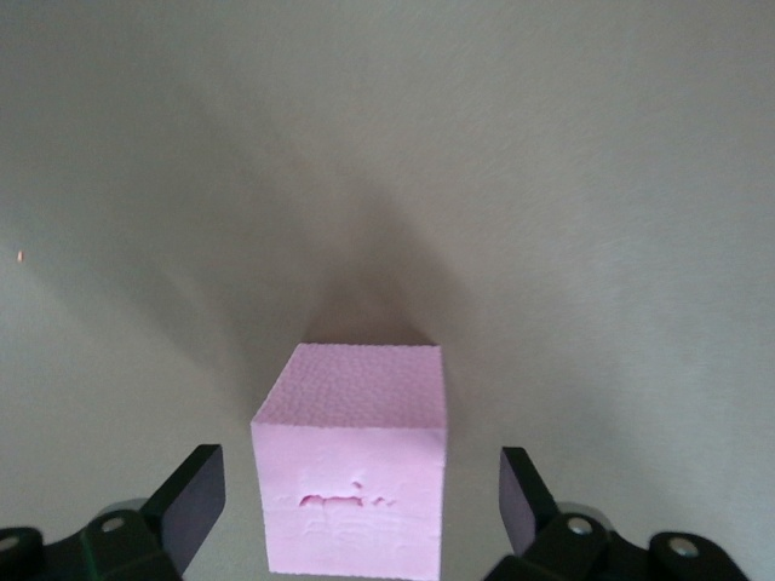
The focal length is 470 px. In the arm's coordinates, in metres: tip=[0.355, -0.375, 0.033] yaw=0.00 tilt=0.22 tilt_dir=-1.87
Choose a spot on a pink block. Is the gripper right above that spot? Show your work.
Pink block: at (352, 460)
Going straight down, the gripper lands at: (361, 472)
Error right in the picture ≈ 0.000 m
Error up in the picture ≈ 0.018 m
Picture right, in the arm's axes = (cos(yaw), sin(yaw)) = (cos(0.00), sin(0.00)) = (1.000, 0.000)
Picture up, in the arm's axes = (-sin(yaw), cos(yaw)) = (0.000, 1.000)
Move = error right × picture right + error up × picture up = 0.000 × (1.000, 0.000) + 0.018 × (0.000, 1.000) = (0.000, 0.018) m
Target = tip + move = (0.355, -0.375) + (0.000, 0.018) = (0.355, -0.357) m
Distance to move = √(0.000² + 0.018²) = 0.018 m
Lined up (within 0.02 m)? 0.018 < 0.02, so yes
